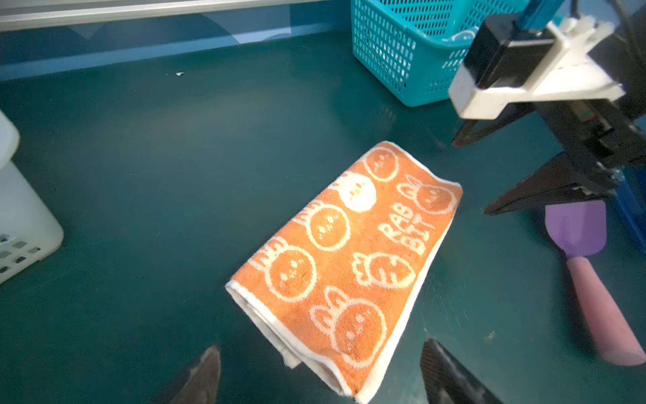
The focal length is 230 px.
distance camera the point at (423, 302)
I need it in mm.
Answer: 217 mm.
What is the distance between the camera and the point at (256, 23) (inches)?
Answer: 17.1 in.
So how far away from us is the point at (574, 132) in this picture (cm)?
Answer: 15.6 cm.
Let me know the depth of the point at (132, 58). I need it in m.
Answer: 0.365 m.
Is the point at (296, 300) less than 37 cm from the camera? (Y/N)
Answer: Y.
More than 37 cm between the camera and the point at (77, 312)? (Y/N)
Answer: N.
